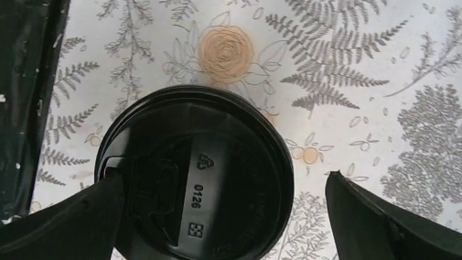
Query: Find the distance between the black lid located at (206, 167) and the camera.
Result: Around 147 mm
